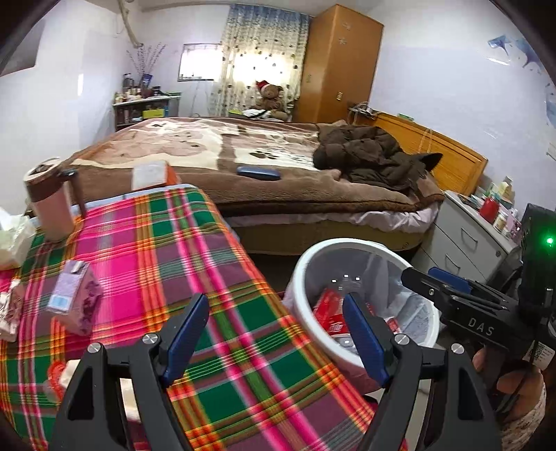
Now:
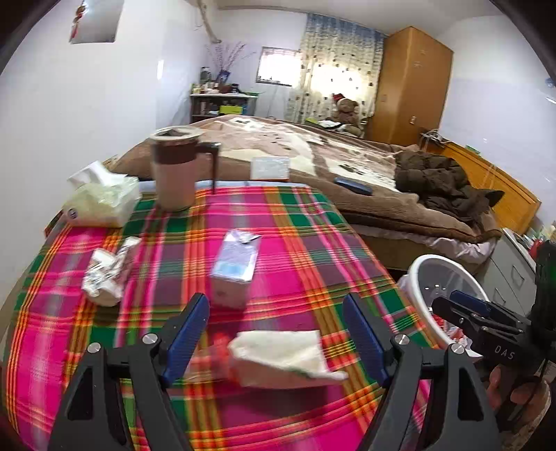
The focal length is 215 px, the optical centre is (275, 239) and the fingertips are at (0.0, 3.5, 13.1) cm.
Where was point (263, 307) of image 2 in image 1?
[105, 333]
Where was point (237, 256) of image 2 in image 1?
[65, 287]
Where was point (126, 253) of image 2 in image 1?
[11, 294]
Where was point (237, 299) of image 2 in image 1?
[75, 328]
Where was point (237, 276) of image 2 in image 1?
[62, 307]
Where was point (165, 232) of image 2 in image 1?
[47, 266]
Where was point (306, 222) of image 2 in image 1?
[169, 229]
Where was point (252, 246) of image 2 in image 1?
[79, 275]
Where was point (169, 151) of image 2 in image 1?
[36, 188]
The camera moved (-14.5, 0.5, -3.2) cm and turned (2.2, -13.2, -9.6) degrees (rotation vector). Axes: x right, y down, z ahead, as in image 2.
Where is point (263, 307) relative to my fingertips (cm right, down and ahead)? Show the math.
Same point in image 1: (105, 333)
Lens distortion: too large to triangulate
Depth ≈ 22.8 cm
Right of the camera ≈ -1.3 cm
Down from the camera ≈ 7.5 cm
Offset = (right, down, depth) − fingertips = (-1.3, 7.5, 22.8) − (0.0, 3.5, 13.1) = (-1.3, 4.0, 9.7) cm
Would the fingertips close on that exact spot? no
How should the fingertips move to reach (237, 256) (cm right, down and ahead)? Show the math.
Same point in image 1: (65, 287)
Lens distortion: too large to triangulate
Depth ≈ 21.0 cm
Right of the camera = (x − centre x) × depth / focal length = (237 − 275) × 21.0 / 215 = -3.7 cm
Down from the camera = (y − centre y) × depth / focal length = (256 − 239) × 21.0 / 215 = 1.7 cm
Offset = (right, down, depth) − fingertips = (-3.7, 1.7, 21.0) − (0.0, 3.5, 13.1) = (-3.7, -1.8, 7.9) cm
Would the fingertips close on that exact spot? no
